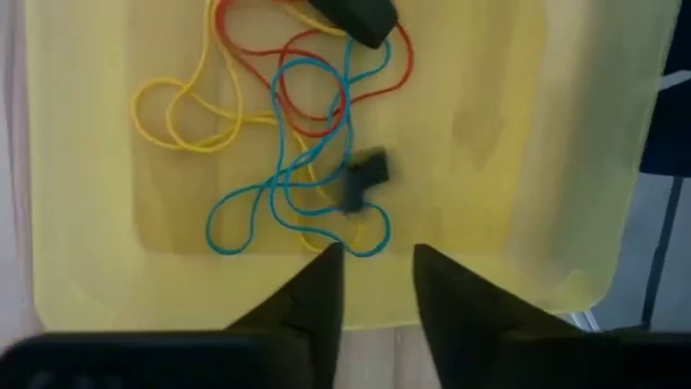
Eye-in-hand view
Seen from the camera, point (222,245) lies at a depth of 186 millimeters.
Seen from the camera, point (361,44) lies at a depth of 190 millimeters.
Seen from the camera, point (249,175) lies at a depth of 184 millimeters.
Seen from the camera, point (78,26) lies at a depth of 150 millimeters.
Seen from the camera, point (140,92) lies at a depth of 161 millimeters.
